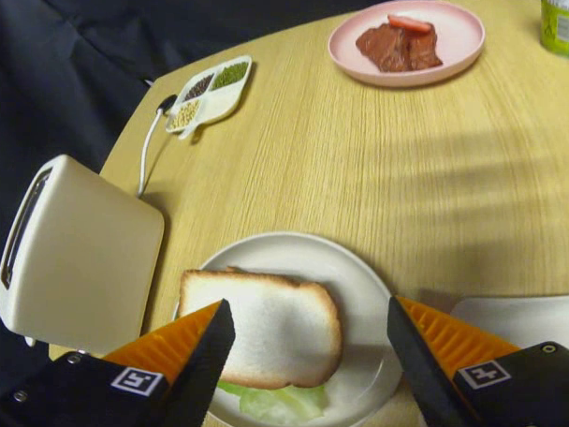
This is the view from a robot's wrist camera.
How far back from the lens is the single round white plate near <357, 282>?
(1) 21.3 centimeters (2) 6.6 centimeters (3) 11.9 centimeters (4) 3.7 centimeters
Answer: (1) 21.3 centimeters
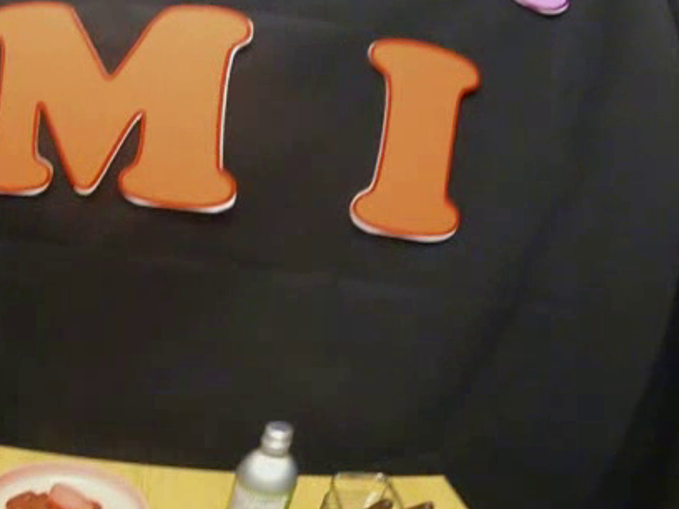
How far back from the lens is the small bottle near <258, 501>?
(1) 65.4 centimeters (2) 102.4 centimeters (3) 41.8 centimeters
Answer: (3) 41.8 centimeters
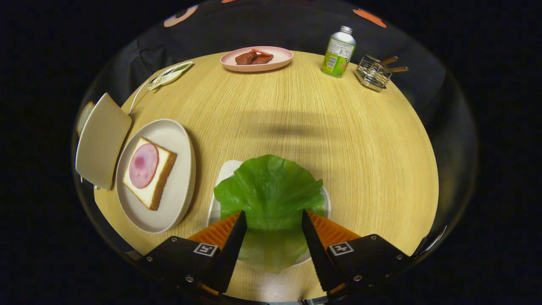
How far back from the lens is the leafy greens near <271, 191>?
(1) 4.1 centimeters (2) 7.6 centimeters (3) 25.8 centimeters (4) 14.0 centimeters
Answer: (4) 14.0 centimeters
